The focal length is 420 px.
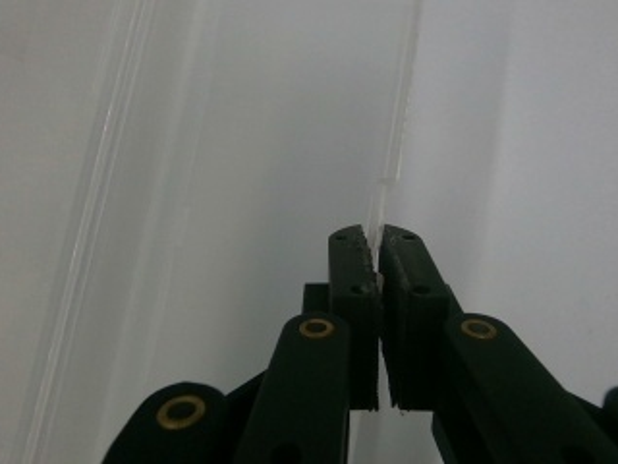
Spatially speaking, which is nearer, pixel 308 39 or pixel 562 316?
pixel 562 316

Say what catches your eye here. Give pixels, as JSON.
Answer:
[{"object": "clear plastic sheet", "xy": [244, 145]}]

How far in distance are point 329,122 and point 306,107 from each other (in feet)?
0.040

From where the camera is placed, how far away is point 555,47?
147mm

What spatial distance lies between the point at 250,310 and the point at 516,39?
0.460 ft

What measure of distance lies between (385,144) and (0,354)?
0.562ft

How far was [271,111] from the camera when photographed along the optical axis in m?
0.169

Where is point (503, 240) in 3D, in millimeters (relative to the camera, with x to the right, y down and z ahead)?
(65, 3, 136)

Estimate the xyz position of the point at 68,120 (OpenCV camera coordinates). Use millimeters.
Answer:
(-108, -50, 195)

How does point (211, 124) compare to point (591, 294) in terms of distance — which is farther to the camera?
point (211, 124)

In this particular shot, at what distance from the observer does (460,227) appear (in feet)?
0.459

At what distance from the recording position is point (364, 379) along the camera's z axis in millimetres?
77

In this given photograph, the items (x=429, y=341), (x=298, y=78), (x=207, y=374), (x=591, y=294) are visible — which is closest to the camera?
(x=429, y=341)

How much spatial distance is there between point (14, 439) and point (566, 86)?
0.782ft

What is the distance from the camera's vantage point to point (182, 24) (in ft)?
0.634

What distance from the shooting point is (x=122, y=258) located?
6.67 inches

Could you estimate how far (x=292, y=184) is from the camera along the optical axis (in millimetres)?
159

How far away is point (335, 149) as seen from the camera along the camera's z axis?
0.520ft
